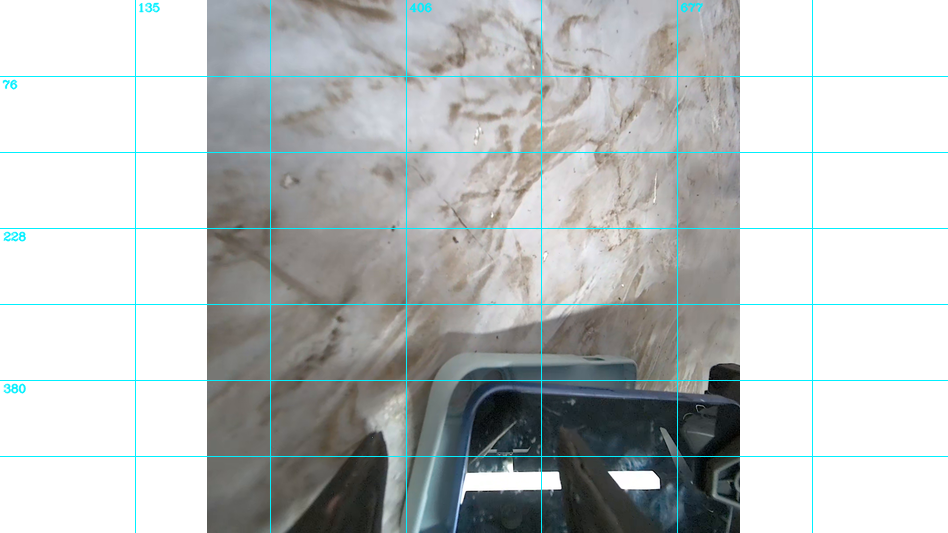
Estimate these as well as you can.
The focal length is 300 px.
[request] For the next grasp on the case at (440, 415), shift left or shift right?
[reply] left
